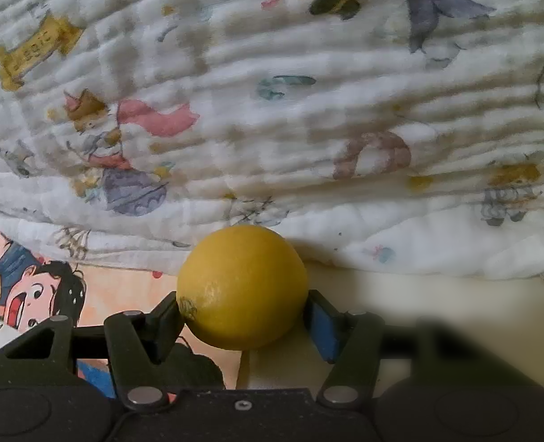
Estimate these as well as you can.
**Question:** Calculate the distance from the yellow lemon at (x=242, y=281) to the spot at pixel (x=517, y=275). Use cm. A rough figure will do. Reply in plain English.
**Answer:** The 3D distance between the yellow lemon at (x=242, y=281) and the spot at pixel (x=517, y=275) comes to 15 centimetres.

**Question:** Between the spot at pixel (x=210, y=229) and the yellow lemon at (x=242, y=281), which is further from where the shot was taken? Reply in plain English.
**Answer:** Comparing how far the yellow lemon at (x=242, y=281) and the spot at pixel (x=210, y=229) are from the camera, the farther is the spot at pixel (x=210, y=229).

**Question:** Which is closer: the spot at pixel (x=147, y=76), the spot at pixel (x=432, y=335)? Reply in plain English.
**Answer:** Between the spot at pixel (x=147, y=76) and the spot at pixel (x=432, y=335), the one closer to the camera is the spot at pixel (x=432, y=335).

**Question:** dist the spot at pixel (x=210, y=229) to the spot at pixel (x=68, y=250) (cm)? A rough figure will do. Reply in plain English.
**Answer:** The real-world distance between the spot at pixel (x=210, y=229) and the spot at pixel (x=68, y=250) is approximately 11 centimetres.

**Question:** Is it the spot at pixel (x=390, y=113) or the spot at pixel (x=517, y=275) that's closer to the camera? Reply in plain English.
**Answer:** In the depth comparison of the spot at pixel (x=390, y=113) and the spot at pixel (x=517, y=275), the closer one is the spot at pixel (x=390, y=113).

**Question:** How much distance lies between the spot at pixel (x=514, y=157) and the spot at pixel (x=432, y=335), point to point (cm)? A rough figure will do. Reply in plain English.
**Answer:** A straight line from the spot at pixel (x=514, y=157) to the spot at pixel (x=432, y=335) would be 11 centimetres long.

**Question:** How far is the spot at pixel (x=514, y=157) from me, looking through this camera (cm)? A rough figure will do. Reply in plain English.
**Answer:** As far as I can tell, the spot at pixel (x=514, y=157) is 13 centimetres from the camera.

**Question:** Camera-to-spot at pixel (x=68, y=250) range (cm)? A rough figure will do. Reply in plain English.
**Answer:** From the viewpoint of this photo, the spot at pixel (x=68, y=250) is 20 centimetres away.

